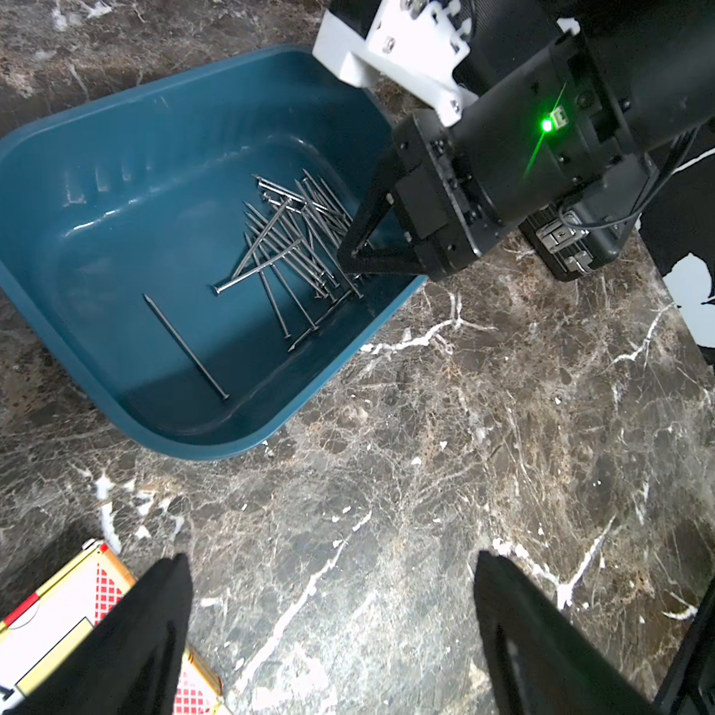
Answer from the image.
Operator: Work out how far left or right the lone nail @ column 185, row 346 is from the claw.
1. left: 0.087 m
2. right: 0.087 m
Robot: 1.
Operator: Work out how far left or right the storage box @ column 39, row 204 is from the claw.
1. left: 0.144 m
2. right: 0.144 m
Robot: 1.
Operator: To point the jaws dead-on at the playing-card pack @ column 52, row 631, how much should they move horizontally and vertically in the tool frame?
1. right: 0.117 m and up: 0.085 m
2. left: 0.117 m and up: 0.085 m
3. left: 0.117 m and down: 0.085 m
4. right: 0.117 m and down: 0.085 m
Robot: 3.
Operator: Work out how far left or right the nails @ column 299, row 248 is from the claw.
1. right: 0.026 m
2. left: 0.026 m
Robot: 2.
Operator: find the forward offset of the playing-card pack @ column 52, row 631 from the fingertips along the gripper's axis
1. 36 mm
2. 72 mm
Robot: 1.
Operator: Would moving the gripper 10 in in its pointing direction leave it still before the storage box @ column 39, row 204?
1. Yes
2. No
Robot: 2.
